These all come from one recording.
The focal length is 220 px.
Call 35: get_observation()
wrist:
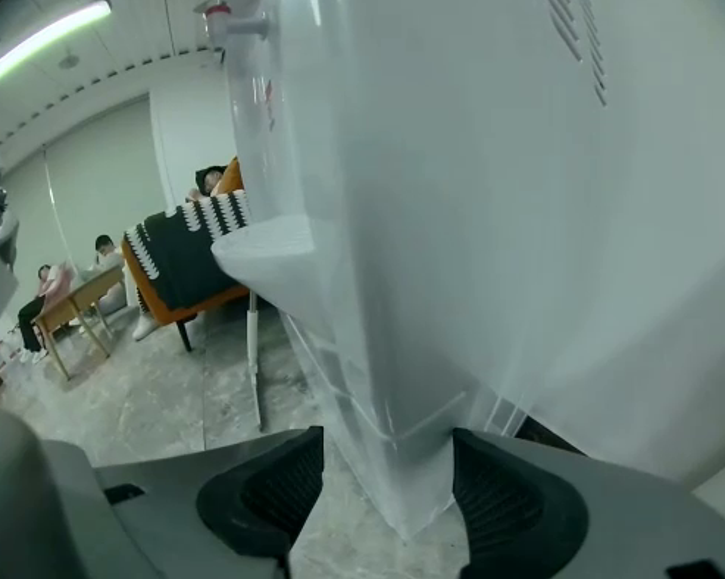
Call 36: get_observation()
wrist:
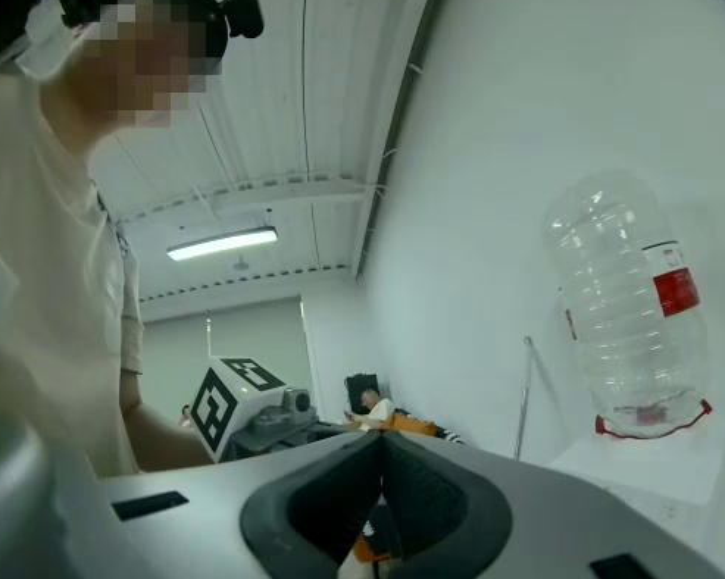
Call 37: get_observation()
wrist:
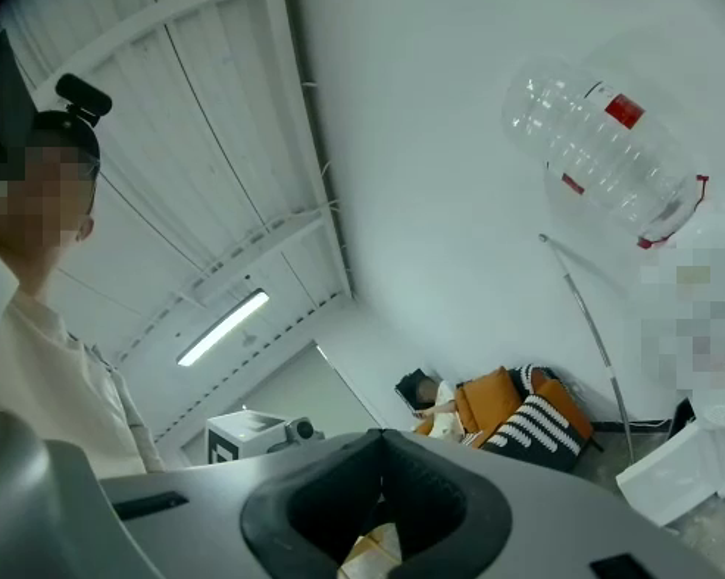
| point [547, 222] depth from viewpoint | 633 millimeters |
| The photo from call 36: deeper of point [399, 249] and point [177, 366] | point [177, 366] |
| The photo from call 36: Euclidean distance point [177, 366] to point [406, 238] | 4203 millimeters |
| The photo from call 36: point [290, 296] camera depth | 3814 millimeters |
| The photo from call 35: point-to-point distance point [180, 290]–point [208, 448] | 590 millimeters |
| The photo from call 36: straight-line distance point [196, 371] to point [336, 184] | 3604 millimeters |
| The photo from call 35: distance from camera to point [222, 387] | 639 millimeters |
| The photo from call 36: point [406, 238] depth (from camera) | 1714 millimeters |
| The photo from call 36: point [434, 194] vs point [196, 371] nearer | point [434, 194] |
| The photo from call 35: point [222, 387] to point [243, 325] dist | 396 millimeters |
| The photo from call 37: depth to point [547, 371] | 888 millimeters |
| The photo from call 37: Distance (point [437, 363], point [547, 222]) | 2151 millimeters |
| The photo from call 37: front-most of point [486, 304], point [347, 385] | point [486, 304] |
